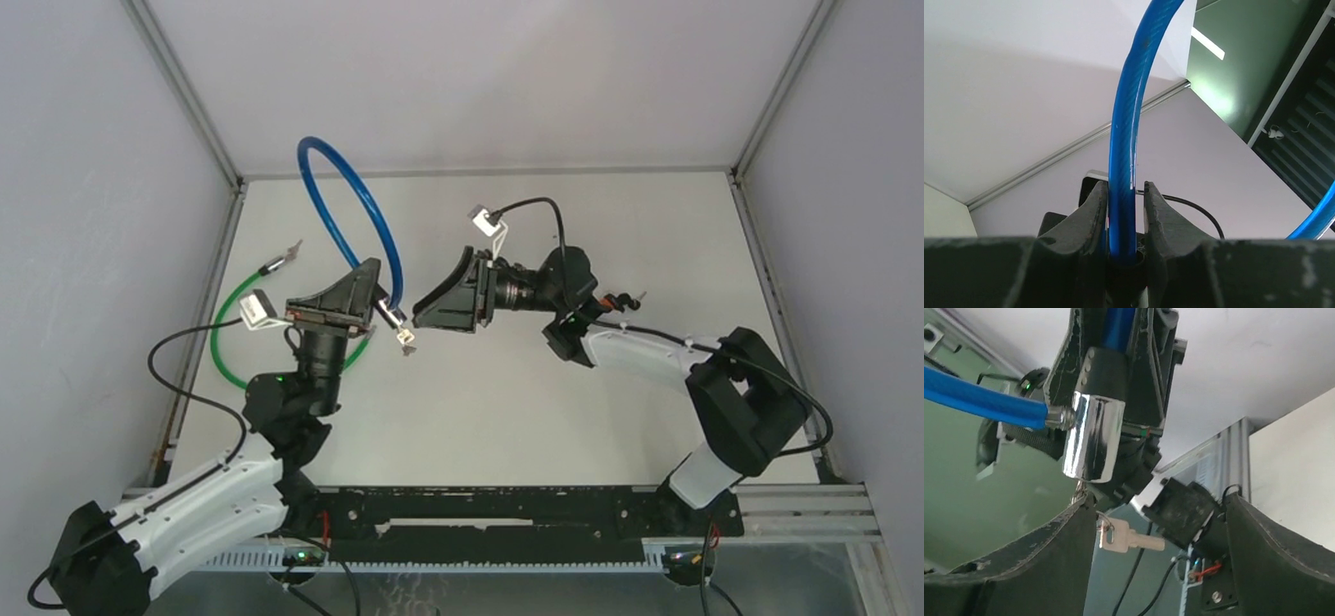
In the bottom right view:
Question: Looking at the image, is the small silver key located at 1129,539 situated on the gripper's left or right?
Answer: left

